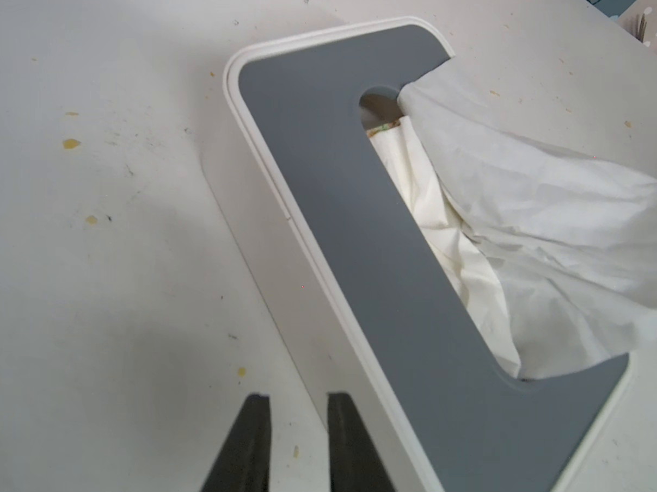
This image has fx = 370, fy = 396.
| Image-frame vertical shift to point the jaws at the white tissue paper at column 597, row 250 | Up. |
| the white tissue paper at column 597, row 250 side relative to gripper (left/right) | Right. |
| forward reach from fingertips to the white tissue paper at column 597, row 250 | 5 cm. |
